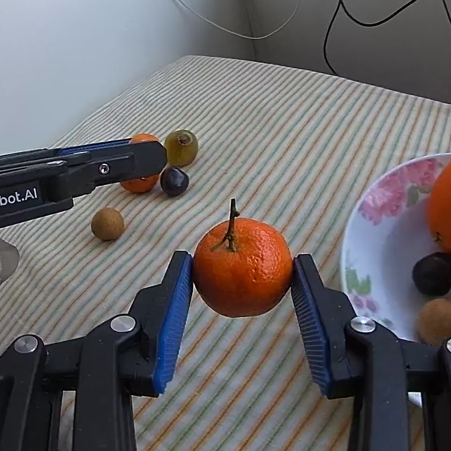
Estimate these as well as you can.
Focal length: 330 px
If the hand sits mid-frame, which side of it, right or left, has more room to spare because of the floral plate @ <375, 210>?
Left
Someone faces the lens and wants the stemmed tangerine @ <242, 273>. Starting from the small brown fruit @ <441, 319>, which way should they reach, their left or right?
Right
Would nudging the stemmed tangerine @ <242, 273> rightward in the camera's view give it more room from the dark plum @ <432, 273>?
No
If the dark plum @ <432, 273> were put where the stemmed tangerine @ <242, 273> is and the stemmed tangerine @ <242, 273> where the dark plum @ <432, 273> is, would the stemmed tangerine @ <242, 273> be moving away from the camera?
Yes
